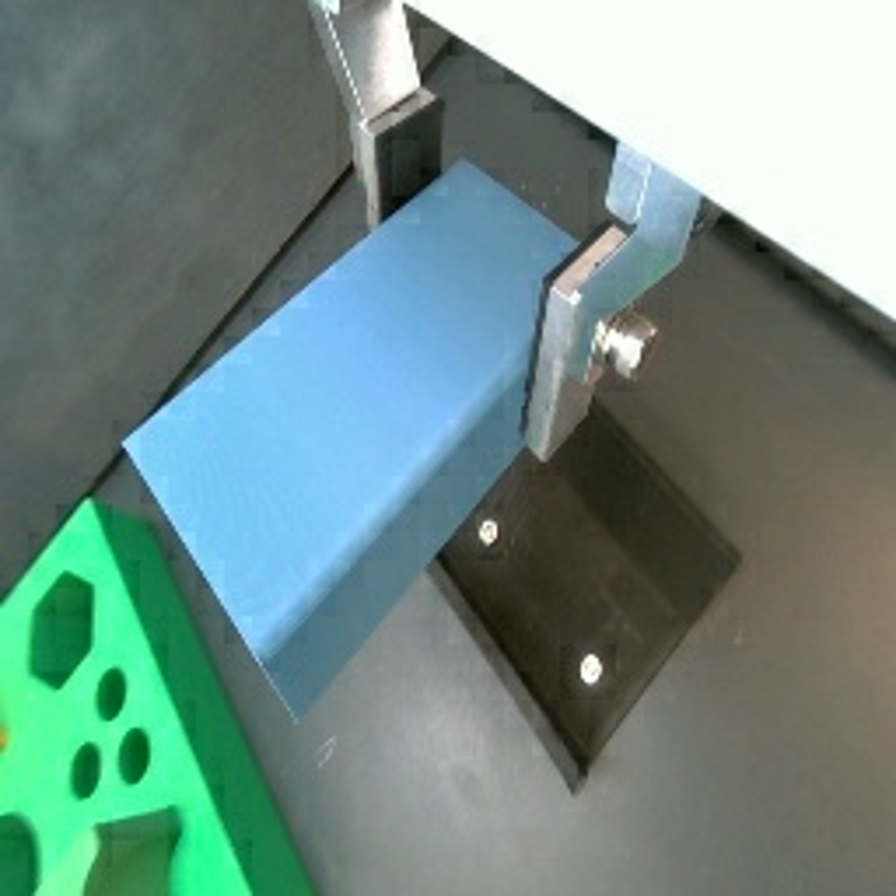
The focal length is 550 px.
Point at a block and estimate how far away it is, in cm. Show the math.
Position in the image: (313, 474)
Edges: (210, 582), (559, 233)
Apparent size = √((559 - 210)² + (582 - 233)²) = 494 px
Real size ≈ 10.9 cm
Distance from the camera = focal length × real size / apparent size = 550 × 10.9 / 494 = 12.1 cm
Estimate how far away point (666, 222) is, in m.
0.105
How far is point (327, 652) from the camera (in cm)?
11.7
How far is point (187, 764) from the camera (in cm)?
28.1
